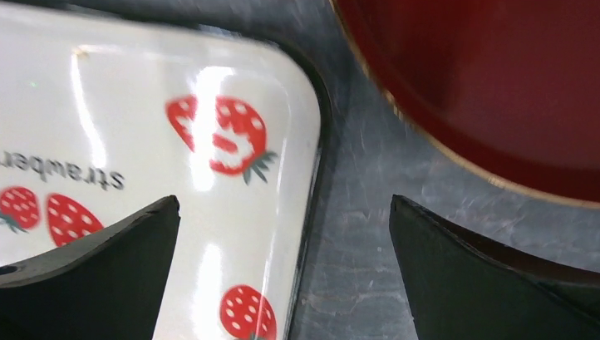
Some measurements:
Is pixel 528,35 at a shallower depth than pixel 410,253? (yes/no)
No
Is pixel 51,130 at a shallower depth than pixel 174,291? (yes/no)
Yes
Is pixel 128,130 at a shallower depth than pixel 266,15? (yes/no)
No
